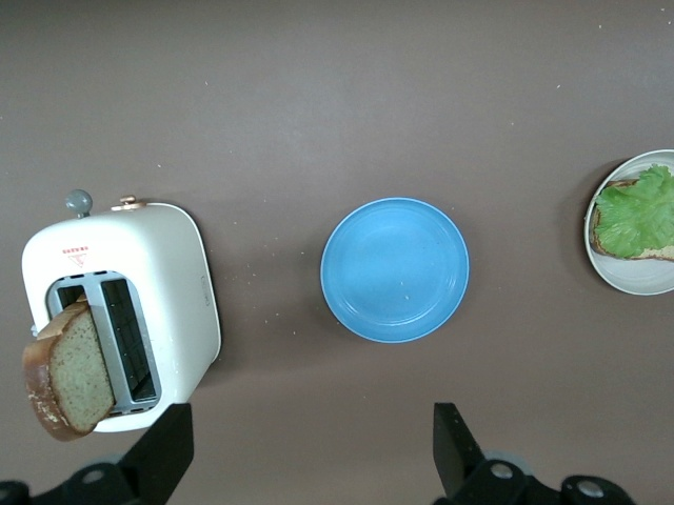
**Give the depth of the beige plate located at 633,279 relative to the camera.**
From where the picture was taken, the beige plate located at 633,279 is about 57.0 centimeters away.

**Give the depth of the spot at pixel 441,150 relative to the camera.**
From where the picture was taken, the spot at pixel 441,150 is about 53.7 centimeters away.

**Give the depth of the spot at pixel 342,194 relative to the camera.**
From where the picture was taken, the spot at pixel 342,194 is about 54.1 centimeters away.

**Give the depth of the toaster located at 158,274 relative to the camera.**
From where the picture was taken, the toaster located at 158,274 is about 39.7 centimeters away.

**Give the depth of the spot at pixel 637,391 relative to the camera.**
From where the picture was taken, the spot at pixel 637,391 is about 61.7 centimeters away.

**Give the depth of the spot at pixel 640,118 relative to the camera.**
From where the picture was taken, the spot at pixel 640,118 is about 54.1 centimeters away.

